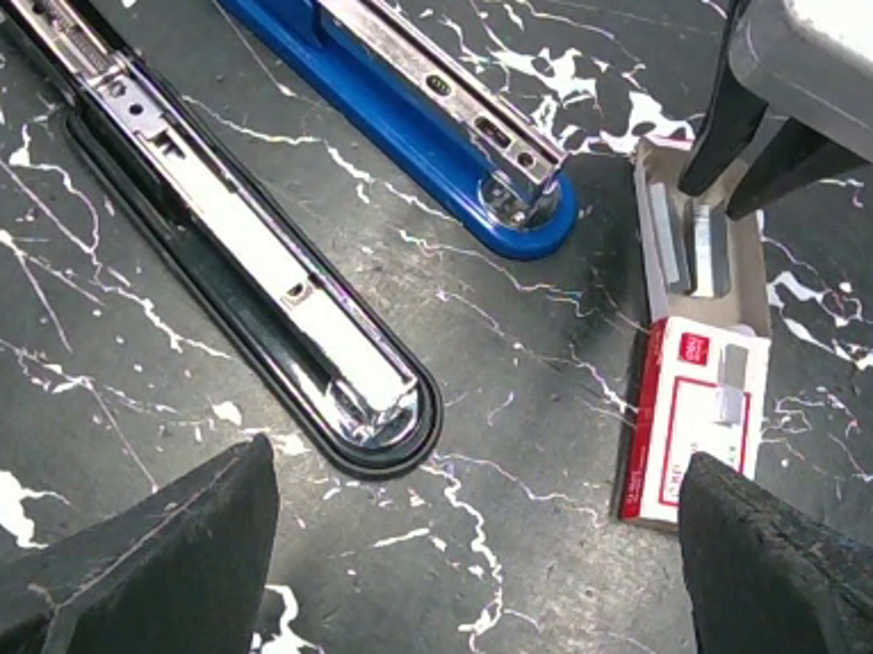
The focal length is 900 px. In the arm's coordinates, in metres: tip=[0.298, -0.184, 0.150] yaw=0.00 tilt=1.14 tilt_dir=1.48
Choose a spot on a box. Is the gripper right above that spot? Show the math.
Box: pixel (705, 377)
Spot straight below the gripper: (387, 533)
Error right in the picture ≈ 0.100 m
Error up in the picture ≈ 0.051 m
Picture right, in the arm's axes = (cos(yaw), sin(yaw)) = (cos(0.00), sin(0.00)) = (1.000, 0.000)
Picture up, in the arm's axes = (-sin(yaw), cos(yaw)) = (0.000, 1.000)
Move = error right × picture right + error up × picture up = 0.100 × (1.000, 0.000) + 0.051 × (0.000, 1.000) = (0.100, 0.051) m
New position = tip + move = (0.298, -0.184) + (0.100, 0.051) = (0.398, -0.133) m
Distance to move = √(0.100² + 0.051²) = 0.112 m
Lined up (within 0.02 m)? 0.112 ≥ 0.02, so no
